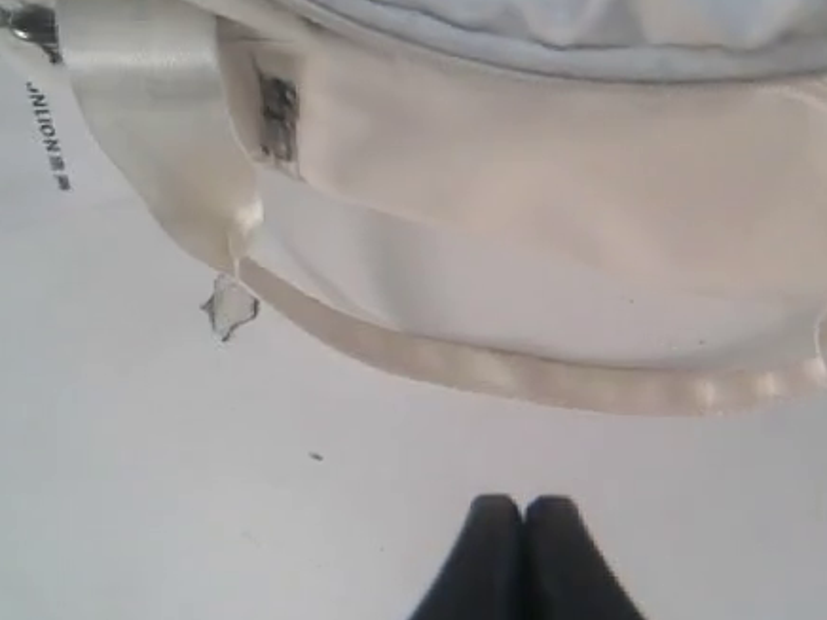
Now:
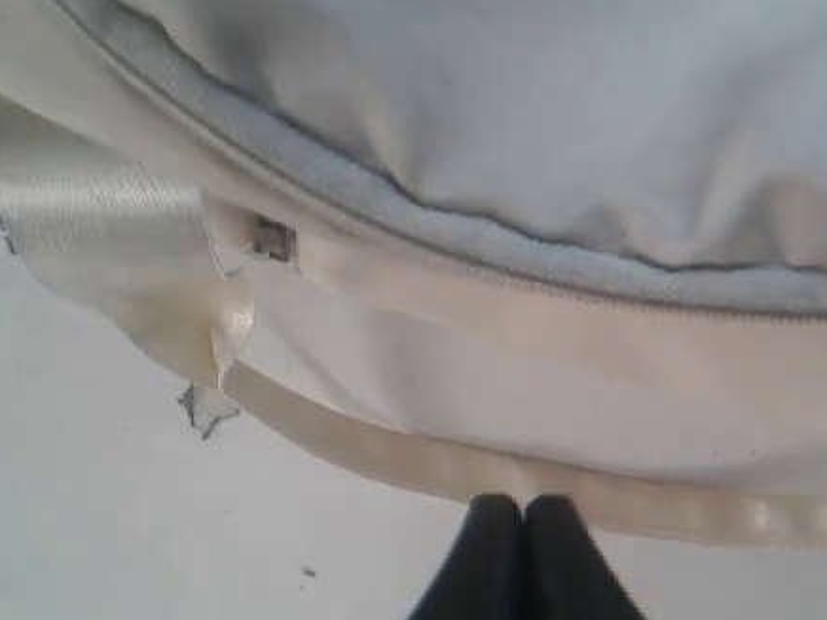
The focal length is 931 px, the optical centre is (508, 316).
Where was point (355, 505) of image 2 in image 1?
[355, 396]
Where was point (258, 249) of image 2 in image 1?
[266, 150]
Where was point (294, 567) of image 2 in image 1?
[303, 453]
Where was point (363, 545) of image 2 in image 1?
[362, 431]
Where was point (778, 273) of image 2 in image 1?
[642, 50]
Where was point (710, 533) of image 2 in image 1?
[666, 410]
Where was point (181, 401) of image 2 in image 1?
[203, 307]
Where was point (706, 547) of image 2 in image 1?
[663, 424]
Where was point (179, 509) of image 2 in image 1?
[202, 403]
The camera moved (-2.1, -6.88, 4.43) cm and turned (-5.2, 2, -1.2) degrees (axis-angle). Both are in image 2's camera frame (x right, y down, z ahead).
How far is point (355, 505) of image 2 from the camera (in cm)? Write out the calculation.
Match in image 1: (355, 396)
Lens distortion: small
Corrected for the turn = (355, 396) rotated by (5.2, -2, 1.2) degrees = (321, 308)
Parallax in y = 308 - 505 = -197 px
Pixels from centre = 308 - 316 = -8 px
Depth = (focal length * move down - pixels from centre * move ahead) / parallax = (931 * (-6.88) - (-8) * 4.43) / (-197) = (-6405.28 - (-35.44)) / (-197) = -6369.84 / (-197) = 32.3 cm
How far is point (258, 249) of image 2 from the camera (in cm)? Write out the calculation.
Match in image 1: (266, 150)
Lens distortion: small
Corrected for the turn = (266, 150) rotated by (5.2, -2, 1.2) degrees = (230, 53)
Parallax in y = 53 - 249 = -196 px
Pixels from centre = 53 - 316 = -263 px
Depth = (focal length * move down - pixels from centre * move ahead) / parallax = (931 * (-6.88) - (-263) * 4.43) / (-196) = (-6405.28 - (-1165.09)) / (-196) = -5240.19 / (-196) = 26.7 cm
